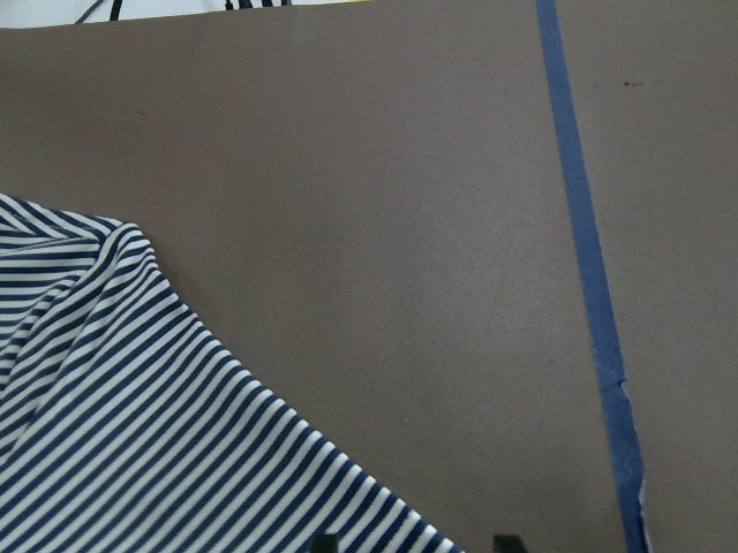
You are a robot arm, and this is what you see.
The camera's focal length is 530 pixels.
Compute the depth of the surface at column 458, row 85 in camera coordinates. Measure in centimeters.
27.1

Distance of the surface at column 292, row 400 from the lens? Measure in centimeters.
20.4

What's the camera's distance to the surface at column 187, row 484? Measure in centimeters.
19.1

How far does the camera sit from the surface at column 556, row 174? Measure in centimeters.
24.0

Tell me how far into the scene the surface at column 659, row 194 sits, measured from the camera. Measure in centimeters.
23.0

Tell me if the surface at column 465, row 375 is nearer to the camera than 10 centimetres. Reply YES or NO.
NO

what is distance of the surface at column 620, row 354 to the camera
Measure in centimeters.
19.9

